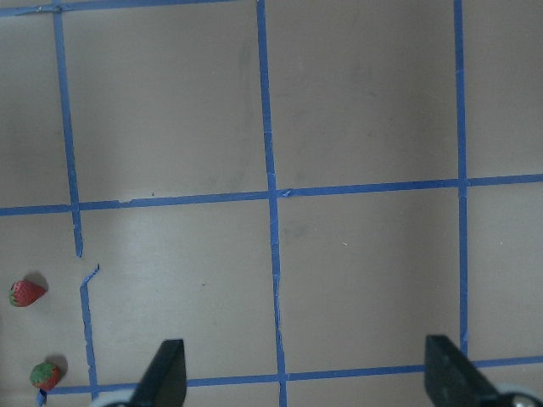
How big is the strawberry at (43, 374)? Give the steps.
Real size ≈ 3.4 cm
Edge pixels: (32, 370), (58, 381)
Size in pixels = √((58 - 32)² + (381 - 370)²) = 28 px
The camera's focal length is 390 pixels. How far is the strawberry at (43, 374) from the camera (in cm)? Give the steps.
Distance from the camera = focal length × real size / size in pixels = 390 × 3.4 / 28 = 47.4 cm
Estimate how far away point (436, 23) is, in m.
0.468
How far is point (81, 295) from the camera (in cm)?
49.6
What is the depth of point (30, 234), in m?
0.488
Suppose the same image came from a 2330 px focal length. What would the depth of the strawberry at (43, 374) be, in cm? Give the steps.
Distance from the camera = focal length × real size / size in pixels = 2330 × 3.4 / 28 = 282.9 cm
